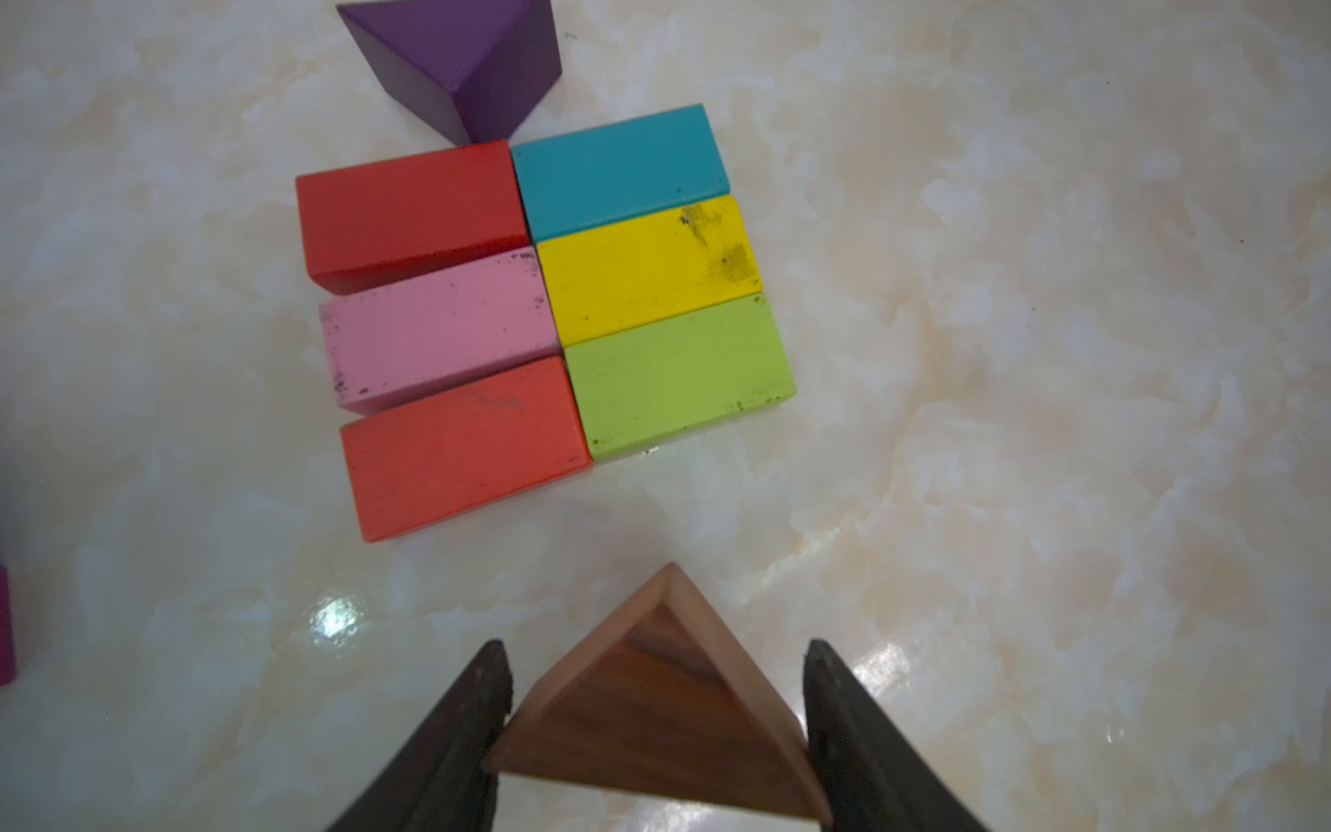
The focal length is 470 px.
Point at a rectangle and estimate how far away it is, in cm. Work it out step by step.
Position in the image: (676, 374)
Endpoints: (578, 405), (781, 344)
Size in pixels = √((781 - 578)² + (405 - 344)²) = 212 px
Actual size ≈ 5.8 cm
Depth = focal length × actual size / size in pixels = 470 × 5.8 / 212 = 12.9 cm
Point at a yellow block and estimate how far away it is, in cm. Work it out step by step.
Position in the image: (631, 272)
Endpoints: (548, 296), (747, 239)
Size in pixels = √((747 - 548)² + (296 - 239)²) = 207 px
Actual size ≈ 5.9 cm
Depth = focal length × actual size / size in pixels = 470 × 5.9 / 207 = 13.4 cm
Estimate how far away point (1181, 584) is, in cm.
14.3
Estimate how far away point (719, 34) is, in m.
0.165
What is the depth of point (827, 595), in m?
0.136
